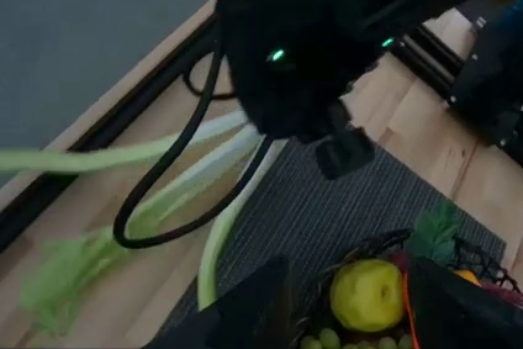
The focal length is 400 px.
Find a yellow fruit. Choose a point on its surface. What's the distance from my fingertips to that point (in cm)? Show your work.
Where the fingertips would meet: at (355, 278), depth: about 11.0 cm
Yellow fruit: at (366, 291), depth: about 36.0 cm
Forward = object depth - fingertip depth = 36.0 - 11.0 = 25.0 cm
Right of the fingertips: about 3.3 cm
Down from the fingertips: about 5.6 cm
Straight-line distance = sqrt(forward^2 + right^2 + down^2) = sqrt(25.0^2 + 3.3^2 + 5.6^2) = 25.8 cm
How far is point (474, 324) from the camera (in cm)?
7.2
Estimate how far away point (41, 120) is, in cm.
113.3
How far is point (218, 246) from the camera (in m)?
0.435
